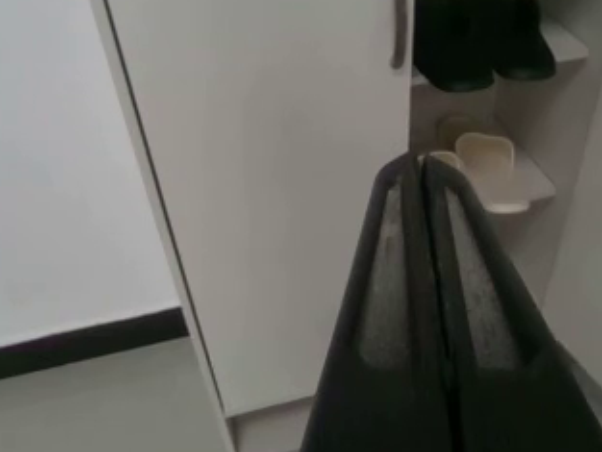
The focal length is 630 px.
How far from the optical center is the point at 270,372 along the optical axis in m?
0.729

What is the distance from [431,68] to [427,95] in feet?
0.776

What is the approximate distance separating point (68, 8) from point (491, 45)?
43.5cm

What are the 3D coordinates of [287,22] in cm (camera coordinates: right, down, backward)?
(-0.9, -14.9, -46.2)

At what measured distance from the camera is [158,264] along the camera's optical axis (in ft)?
2.996

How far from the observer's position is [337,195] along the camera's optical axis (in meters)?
0.583

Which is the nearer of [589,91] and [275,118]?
[275,118]

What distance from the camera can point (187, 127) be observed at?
0.499 meters

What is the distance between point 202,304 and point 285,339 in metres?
0.115

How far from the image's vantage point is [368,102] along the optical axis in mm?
524

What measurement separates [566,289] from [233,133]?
19.76 inches

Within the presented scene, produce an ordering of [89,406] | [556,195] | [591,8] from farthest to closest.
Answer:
[89,406], [556,195], [591,8]

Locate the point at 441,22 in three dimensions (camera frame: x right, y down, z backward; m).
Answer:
(0.144, -0.209, -0.631)

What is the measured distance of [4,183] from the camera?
78.9 cm

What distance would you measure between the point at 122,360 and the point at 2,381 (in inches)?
6.65

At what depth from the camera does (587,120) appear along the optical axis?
0.653 metres

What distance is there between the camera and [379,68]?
507 mm

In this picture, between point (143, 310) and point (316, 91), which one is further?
point (143, 310)

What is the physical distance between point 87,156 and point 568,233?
0.587 metres

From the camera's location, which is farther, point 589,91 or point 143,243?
point 143,243

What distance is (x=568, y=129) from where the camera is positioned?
69.2cm

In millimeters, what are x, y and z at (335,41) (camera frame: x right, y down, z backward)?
(27, -142, -482)

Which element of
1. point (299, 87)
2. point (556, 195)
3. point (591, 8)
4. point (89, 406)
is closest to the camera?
point (299, 87)
